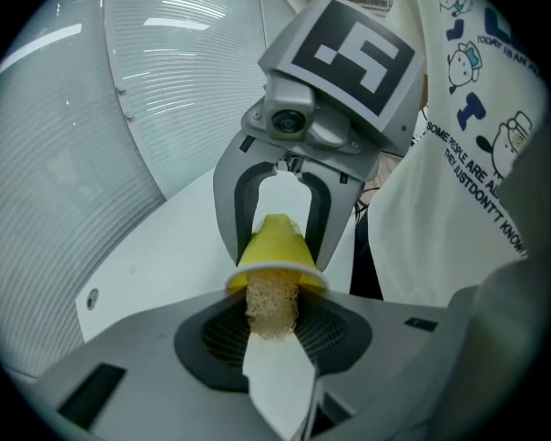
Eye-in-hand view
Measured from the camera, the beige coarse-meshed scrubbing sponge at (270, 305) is 7 centimeters away.
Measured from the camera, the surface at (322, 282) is 8 centimeters away.
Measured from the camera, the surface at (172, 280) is 22 centimeters away.
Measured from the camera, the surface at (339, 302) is 5 centimeters away.
